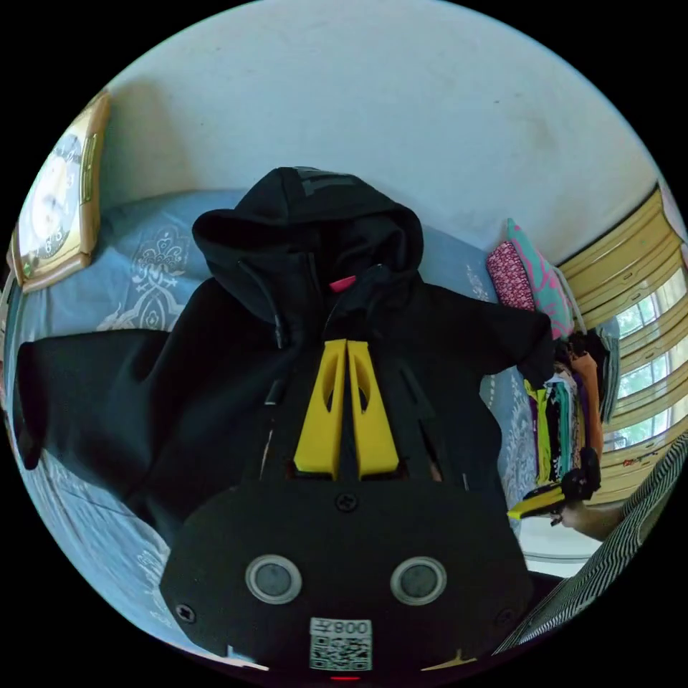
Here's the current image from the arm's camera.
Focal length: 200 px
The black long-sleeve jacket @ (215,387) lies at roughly 19.4cm from the camera.
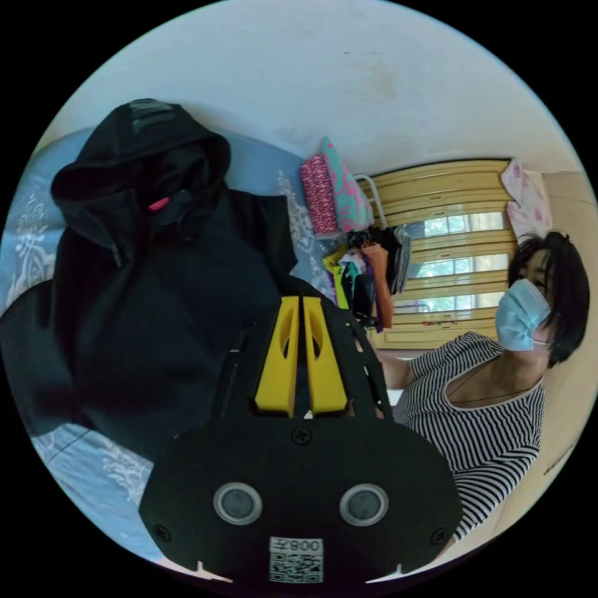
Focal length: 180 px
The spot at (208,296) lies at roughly 32.8cm from the camera.
